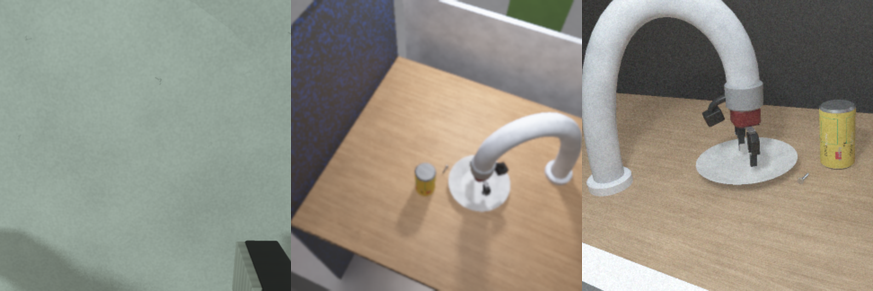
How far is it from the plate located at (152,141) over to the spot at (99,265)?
0.038 m
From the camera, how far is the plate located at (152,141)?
0.105 m
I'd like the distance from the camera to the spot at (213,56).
0.099 m
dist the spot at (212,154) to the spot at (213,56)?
0.024 m
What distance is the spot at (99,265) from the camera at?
0.115 m
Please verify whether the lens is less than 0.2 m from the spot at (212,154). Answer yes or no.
yes
